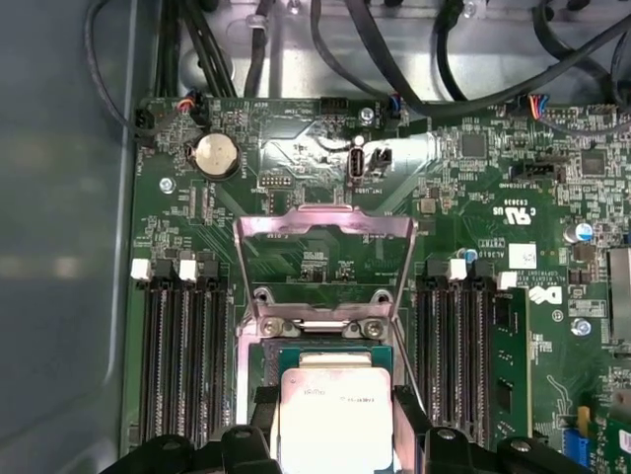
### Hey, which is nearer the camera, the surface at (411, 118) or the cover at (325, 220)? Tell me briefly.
The cover at (325, 220) is in front.

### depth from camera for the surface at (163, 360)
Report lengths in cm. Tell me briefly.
Looks like 17.7 centimeters.

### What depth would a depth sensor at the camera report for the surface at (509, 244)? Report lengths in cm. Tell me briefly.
Approximately 18.4 centimeters.

